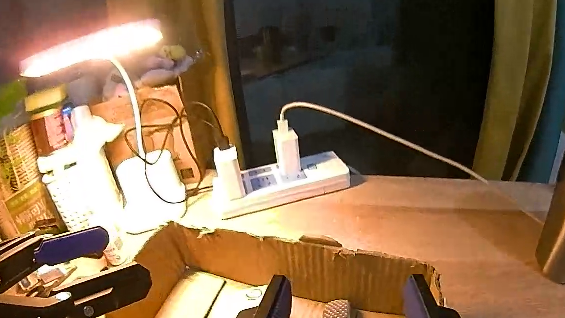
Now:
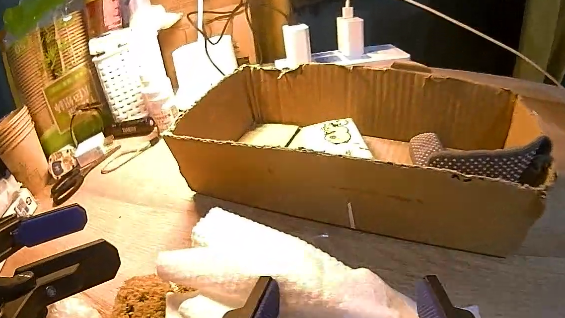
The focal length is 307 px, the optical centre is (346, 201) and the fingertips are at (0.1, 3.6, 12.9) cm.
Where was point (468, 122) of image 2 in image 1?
[382, 291]
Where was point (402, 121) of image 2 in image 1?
[317, 286]
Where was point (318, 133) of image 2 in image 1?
[239, 296]
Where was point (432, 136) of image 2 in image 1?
[344, 307]
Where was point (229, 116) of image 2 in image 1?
[159, 271]
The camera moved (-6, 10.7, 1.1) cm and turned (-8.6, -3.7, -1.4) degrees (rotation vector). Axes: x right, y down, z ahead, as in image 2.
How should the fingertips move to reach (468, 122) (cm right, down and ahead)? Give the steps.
In image 1: (382, 291)
Lens distortion: too large to triangulate
Estimated depth ~ 24.4 cm
Right of the camera ~ 10.5 cm
Down from the camera ~ -6.8 cm
Offset = (right, down, depth) - fingertips = (10.5, -6.8, 24.4) - (0.1, 3.6, 12.9) = (10.4, -10.4, 11.5) cm
Between the fingers? no
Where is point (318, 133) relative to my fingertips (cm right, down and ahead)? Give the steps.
In image 1: (239, 296)
Lens distortion: too large to triangulate
Estimated depth ~ 24.6 cm
Right of the camera = (x - centre x) * depth / focal length = (318 - 346) * 24.6 / 307 = -2.2 cm
Down from the camera = (y - centre y) * depth / focal length = (133 - 201) * 24.6 / 307 = -5.4 cm
Offset = (right, down, depth) - fingertips = (-2.2, -5.4, 24.6) - (0.1, 3.6, 12.9) = (-2.3, -9.0, 11.7) cm
Between the fingers? no
